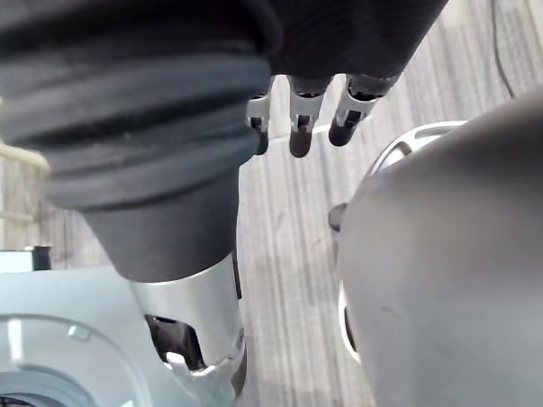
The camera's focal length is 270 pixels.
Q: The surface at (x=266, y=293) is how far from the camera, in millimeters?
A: Somewhere near 610 millimeters.
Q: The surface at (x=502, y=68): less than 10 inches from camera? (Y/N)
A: N
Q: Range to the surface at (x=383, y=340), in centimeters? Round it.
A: I'd estimate 11 centimeters.
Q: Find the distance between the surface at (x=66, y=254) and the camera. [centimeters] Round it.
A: The camera is 82 centimeters from the surface at (x=66, y=254).
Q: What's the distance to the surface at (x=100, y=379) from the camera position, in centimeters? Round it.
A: The camera is 41 centimeters from the surface at (x=100, y=379).
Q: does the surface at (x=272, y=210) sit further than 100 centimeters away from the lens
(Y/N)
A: N
